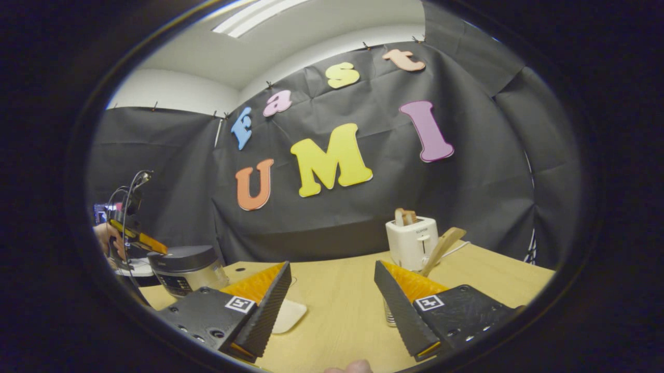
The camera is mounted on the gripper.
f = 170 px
Input: What depth does the camera see the spot at pixel (208, 173) at?
Output: 42.0 in
Input: What depth does the camera see the white toaster @ (412, 241) at?
Output: 16.7 in
Input: What depth does the camera see the wooden spoon @ (441, 247) at?
Output: 8.3 in
Input: What depth does the camera see the spot at pixel (254, 90) at?
Output: 61.5 in
Input: What depth does the camera see the spot at pixel (207, 210) at?
Output: 39.6 in
Input: What depth does the camera see the spot at pixel (346, 190) at?
Output: 28.3 in
Input: Give the depth of the spot at pixel (237, 123) relative to the camera.
Output: 41.9 in
